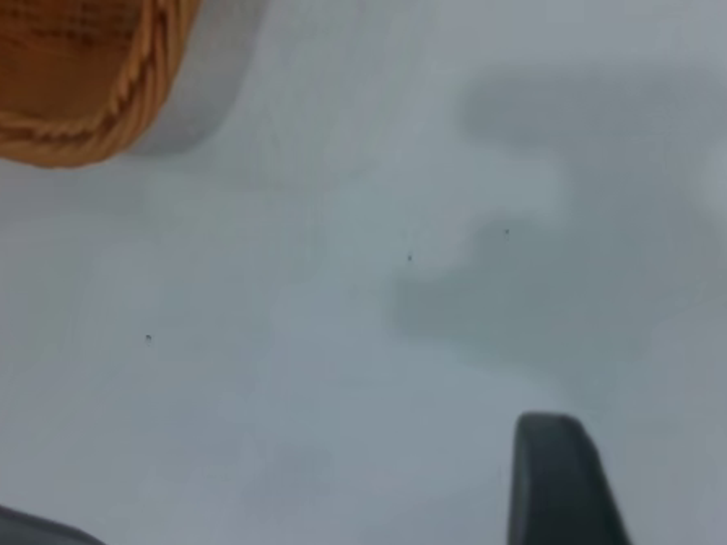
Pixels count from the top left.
Q1. Let me know the depth of the point at (392,165). I need it in centimetres.
A1. 37.7

Q2. Between the point at (111,319) and the point at (465,170), how far is it in centimetres?
A2. 15.1

Q3. How far from the camera would you say the point at (474,62) is in centimetres?
A3. 37.0

Q4. Where along the depth axis is the point at (43,422), counting from the camera in centimetres?
A4. 39.9

Q5. I need to know if the point at (142,189) is closer than 20 centimeters to the camera. Yes or no?
A5. no

Q6. What's the z-distance of the point at (111,319) from the camera in centimetres?
A6. 39.1

